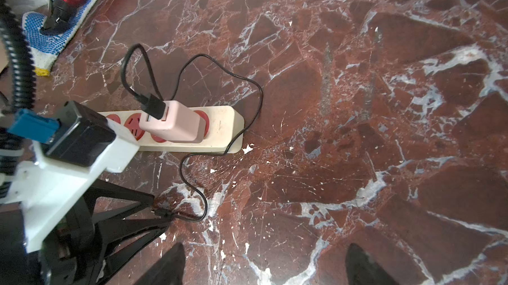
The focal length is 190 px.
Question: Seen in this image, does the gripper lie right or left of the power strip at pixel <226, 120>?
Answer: right

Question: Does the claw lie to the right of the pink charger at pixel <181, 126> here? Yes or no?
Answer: yes

